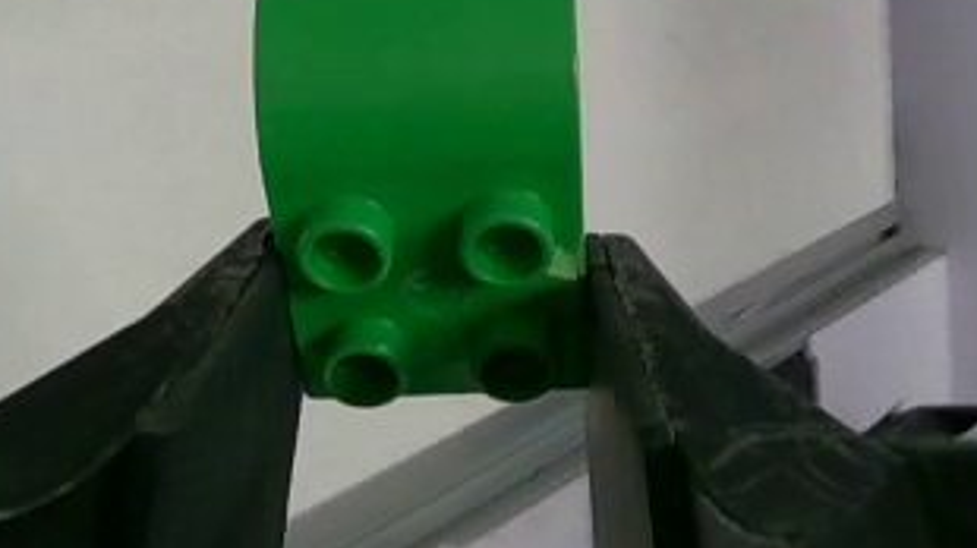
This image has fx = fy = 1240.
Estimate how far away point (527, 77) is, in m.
0.123
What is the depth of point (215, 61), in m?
0.428
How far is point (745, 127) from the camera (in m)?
0.678
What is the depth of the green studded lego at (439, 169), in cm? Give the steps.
Real span: about 3.2 cm
Edge pixels: (265, 178), (580, 163)
Span in the image = sqrt((580 - 265)^2 + (178 - 163)^2) = 315 px
Depth = focal length * real span / span in the image = 1240 * 3.2 / 315 = 12.6 cm
